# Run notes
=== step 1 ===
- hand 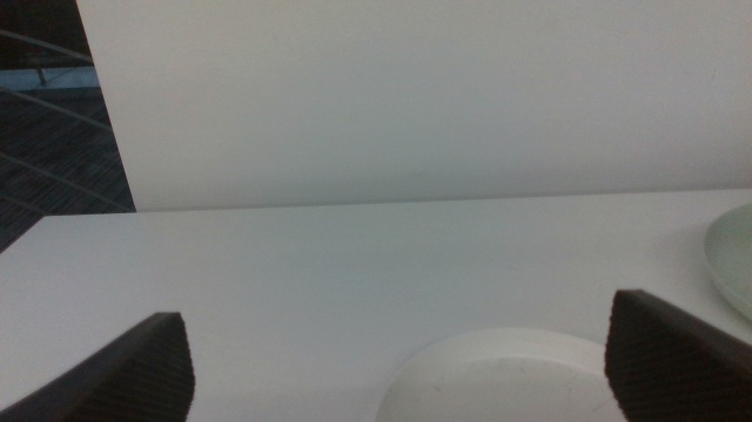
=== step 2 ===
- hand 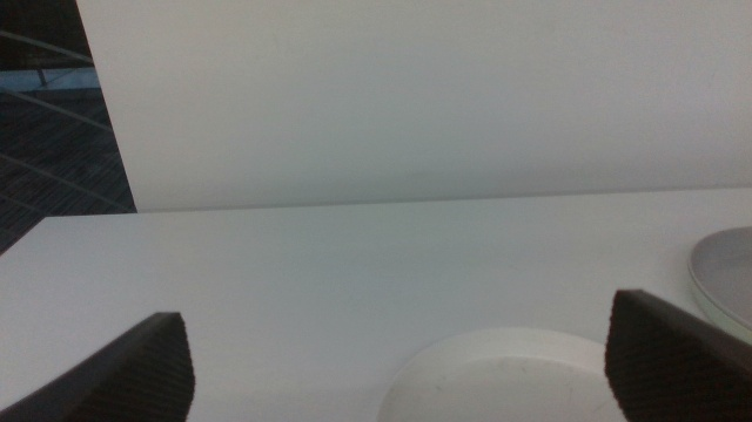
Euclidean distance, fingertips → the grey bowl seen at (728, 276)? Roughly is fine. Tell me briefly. About 44 centimeters from the grey bowl seen at (728, 276).
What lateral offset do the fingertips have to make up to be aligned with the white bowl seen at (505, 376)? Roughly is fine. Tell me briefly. Probably 8 centimeters right.
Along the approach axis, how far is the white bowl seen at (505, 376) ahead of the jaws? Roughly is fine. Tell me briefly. The white bowl seen at (505, 376): 19 centimeters.
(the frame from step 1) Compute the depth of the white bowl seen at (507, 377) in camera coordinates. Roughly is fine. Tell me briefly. Somewhere near 35 centimeters.
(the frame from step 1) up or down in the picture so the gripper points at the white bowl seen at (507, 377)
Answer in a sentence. I'd say down.
